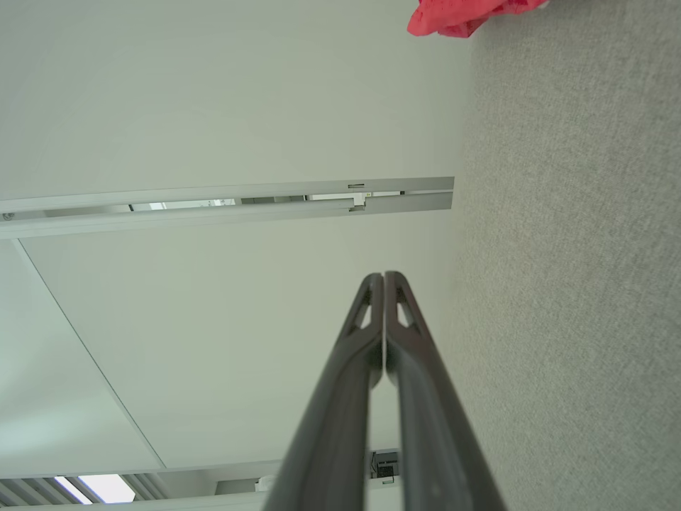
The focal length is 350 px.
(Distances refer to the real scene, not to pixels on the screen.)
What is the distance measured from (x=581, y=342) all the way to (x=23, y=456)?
179.3 centimetres

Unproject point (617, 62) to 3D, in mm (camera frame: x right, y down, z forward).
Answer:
(128, -89, 147)

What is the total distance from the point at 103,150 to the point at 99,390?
2.479ft

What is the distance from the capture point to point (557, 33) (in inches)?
7.43

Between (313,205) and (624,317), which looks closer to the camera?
(624,317)

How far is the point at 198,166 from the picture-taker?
2.433ft

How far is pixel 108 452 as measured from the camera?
4.127 ft

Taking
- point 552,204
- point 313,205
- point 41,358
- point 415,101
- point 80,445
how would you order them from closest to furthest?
point 552,204, point 415,101, point 313,205, point 41,358, point 80,445

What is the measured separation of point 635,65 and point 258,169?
0.682 metres

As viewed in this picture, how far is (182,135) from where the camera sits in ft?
2.330

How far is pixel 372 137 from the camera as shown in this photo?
70.4 centimetres

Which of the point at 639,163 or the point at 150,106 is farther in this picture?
the point at 150,106

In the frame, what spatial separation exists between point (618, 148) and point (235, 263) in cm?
81.0

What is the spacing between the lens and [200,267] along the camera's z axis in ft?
2.849

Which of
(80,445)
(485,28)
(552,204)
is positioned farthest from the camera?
(80,445)

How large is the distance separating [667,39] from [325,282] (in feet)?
2.627

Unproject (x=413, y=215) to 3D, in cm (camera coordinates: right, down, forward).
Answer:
(16.8, -9.2, 79.2)

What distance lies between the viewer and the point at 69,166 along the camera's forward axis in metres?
0.744

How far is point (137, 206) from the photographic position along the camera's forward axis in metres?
0.789

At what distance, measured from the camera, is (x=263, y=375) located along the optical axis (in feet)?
3.479

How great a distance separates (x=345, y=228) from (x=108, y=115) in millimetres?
512

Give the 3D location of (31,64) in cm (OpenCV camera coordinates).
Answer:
(-55.9, -34.6, 64.6)
